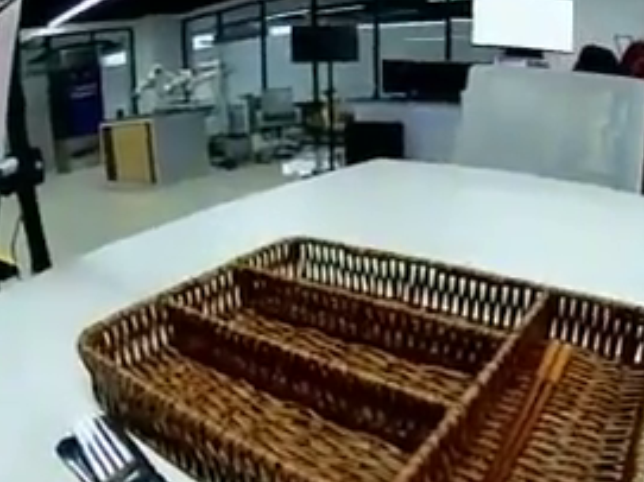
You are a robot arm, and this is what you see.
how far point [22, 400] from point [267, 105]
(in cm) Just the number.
514.8

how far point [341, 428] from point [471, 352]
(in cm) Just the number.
10.2

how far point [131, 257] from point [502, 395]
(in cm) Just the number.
51.1

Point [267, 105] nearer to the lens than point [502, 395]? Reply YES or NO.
NO

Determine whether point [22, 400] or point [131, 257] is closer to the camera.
point [22, 400]

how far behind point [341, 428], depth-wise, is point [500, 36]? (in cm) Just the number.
222.1

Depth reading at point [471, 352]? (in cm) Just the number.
31.9

